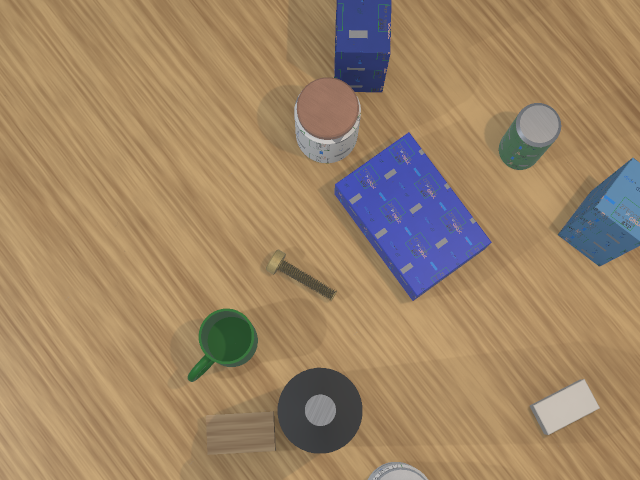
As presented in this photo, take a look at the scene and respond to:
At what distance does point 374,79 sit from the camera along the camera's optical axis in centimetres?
140.6

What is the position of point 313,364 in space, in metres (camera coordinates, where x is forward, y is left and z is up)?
(1.411, 0.008, -0.154)

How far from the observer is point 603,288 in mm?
1426

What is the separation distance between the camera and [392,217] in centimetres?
137.3

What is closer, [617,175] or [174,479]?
[617,175]

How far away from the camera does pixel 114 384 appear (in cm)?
140.6

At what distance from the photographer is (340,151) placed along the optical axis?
1.393 meters

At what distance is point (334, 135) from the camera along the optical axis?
1.321 metres

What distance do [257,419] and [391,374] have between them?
17.5 centimetres

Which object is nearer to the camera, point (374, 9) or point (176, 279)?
point (374, 9)

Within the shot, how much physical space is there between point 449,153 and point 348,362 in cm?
29.6

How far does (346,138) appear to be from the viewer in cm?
134.1

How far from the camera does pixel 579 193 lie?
4.739 feet

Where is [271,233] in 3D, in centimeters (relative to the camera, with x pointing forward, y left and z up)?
(143.5, 6.1, 0.8)

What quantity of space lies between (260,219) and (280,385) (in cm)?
21.0

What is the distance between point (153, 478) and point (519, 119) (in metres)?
0.617

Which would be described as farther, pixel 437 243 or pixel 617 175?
pixel 437 243
